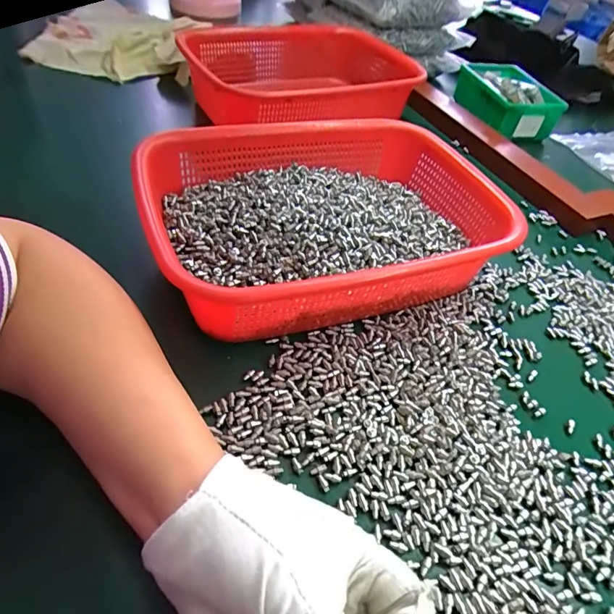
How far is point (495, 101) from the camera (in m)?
0.62
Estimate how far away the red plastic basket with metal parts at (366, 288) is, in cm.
36.6
